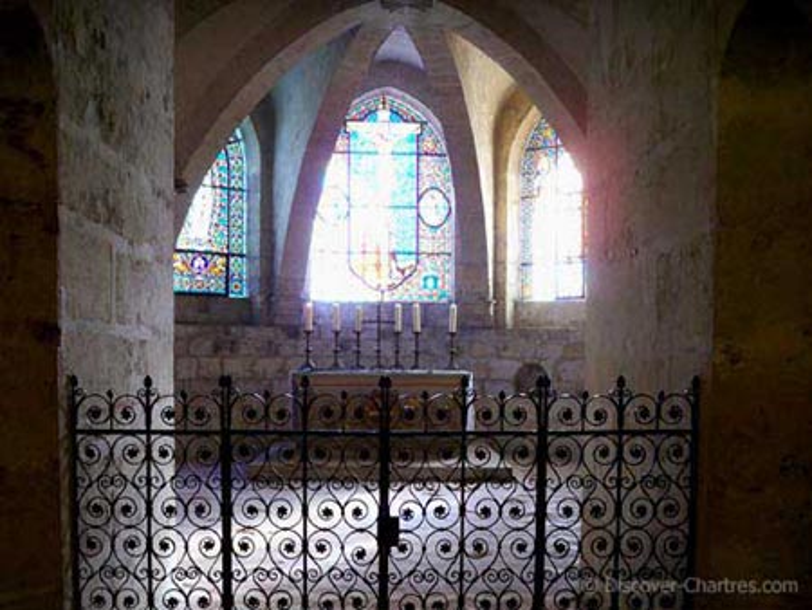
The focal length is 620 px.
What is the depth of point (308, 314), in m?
5.84
